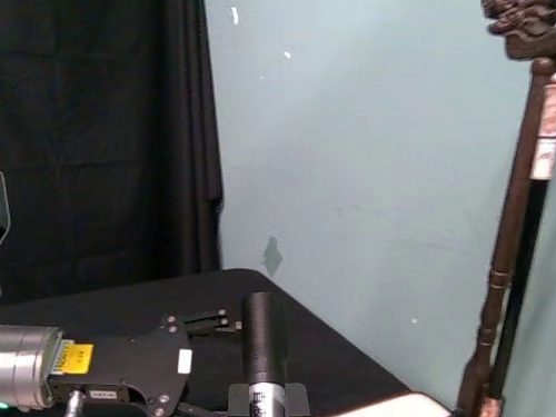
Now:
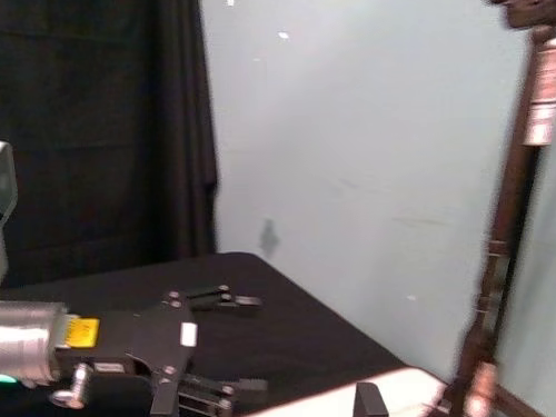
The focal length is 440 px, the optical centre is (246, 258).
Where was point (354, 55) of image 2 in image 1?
[357, 76]
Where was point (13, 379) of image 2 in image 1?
[6, 405]
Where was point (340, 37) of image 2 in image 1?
[344, 58]
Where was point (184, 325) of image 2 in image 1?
[180, 351]
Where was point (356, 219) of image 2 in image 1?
[359, 240]
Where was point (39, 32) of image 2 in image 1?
[46, 50]
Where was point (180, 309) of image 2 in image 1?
[177, 335]
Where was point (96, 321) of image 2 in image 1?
[91, 347]
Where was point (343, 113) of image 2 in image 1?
[346, 134]
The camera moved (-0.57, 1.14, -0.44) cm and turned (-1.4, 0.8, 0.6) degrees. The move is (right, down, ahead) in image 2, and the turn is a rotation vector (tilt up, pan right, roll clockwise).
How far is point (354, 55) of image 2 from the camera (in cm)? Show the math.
Same point in image 1: (357, 76)
Lens distortion: small
With the camera's turn undone = (357, 76) rotated by (1.4, -0.8, -0.6) degrees = (350, 63)
Parallax in y = 63 - 55 = 8 px, too small to triangulate
Depth ~ 51.6 cm
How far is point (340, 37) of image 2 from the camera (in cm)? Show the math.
Same point in image 1: (344, 58)
Lens distortion: small
With the camera's turn undone = (344, 58) rotated by (1.4, -0.8, -0.6) degrees = (336, 45)
Parallax in y = 45 - 37 = 8 px, too small to triangulate
Depth ~ 53.3 cm
